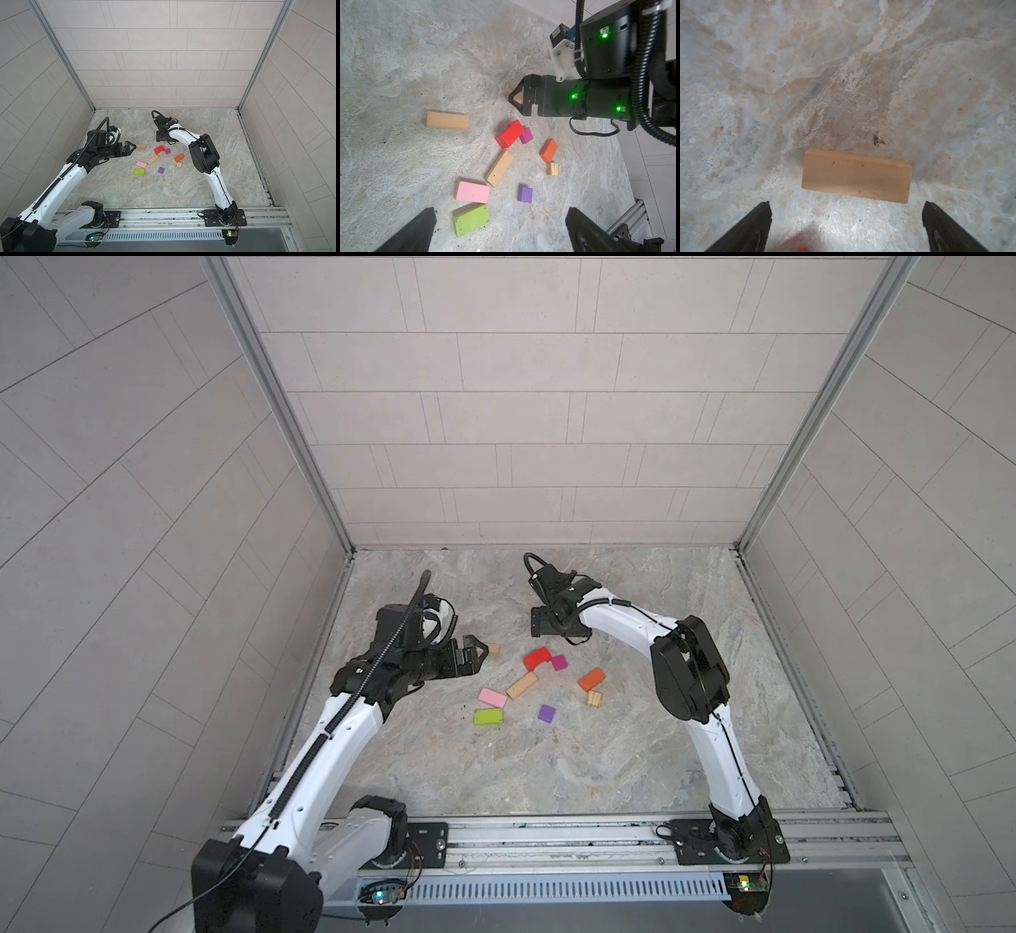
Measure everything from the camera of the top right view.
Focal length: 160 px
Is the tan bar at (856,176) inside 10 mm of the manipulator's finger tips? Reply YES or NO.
NO
